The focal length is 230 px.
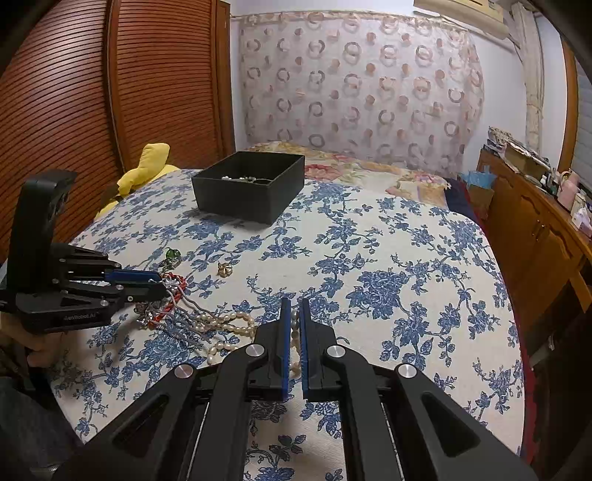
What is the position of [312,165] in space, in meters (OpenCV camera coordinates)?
(0.101, -0.495, 1.273)

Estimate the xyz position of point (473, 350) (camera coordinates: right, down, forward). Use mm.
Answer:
(162, 91, 144)

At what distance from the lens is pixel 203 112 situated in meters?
1.086

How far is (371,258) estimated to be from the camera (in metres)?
0.241

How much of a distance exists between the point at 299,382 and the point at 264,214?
0.203 meters

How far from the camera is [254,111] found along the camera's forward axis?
6.629 ft

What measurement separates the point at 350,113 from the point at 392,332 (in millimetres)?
2099

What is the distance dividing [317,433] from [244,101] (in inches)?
100.45

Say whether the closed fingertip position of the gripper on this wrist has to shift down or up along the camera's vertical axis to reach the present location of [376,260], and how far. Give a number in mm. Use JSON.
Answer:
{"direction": "up", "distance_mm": 25}

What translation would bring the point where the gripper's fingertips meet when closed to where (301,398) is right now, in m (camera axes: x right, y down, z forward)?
(0.004, 0.067, 0.005)

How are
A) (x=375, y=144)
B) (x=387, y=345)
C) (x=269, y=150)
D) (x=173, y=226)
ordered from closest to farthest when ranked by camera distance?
(x=387, y=345), (x=173, y=226), (x=269, y=150), (x=375, y=144)

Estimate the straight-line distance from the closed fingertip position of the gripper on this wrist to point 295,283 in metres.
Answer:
0.087

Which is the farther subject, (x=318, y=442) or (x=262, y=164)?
(x=262, y=164)

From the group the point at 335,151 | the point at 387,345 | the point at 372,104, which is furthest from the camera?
the point at 335,151

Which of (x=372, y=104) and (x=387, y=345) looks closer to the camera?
(x=387, y=345)

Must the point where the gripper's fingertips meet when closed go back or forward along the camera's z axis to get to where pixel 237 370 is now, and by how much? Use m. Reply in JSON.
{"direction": "back", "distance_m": 0.061}

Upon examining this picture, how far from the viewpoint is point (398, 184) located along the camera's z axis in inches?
42.97

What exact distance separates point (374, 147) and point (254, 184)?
2.000 meters

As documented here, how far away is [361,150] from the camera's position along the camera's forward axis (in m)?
1.939

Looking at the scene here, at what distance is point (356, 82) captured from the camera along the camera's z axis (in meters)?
1.558

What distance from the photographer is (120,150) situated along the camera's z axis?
679 millimetres

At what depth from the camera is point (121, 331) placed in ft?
0.542

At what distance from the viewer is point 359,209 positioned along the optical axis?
0.323 meters

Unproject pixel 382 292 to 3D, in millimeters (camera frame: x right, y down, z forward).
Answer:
(84, 41, 205)

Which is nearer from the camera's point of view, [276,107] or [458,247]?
[458,247]

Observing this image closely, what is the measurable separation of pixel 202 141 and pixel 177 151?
0.214 metres

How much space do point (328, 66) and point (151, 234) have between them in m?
2.103
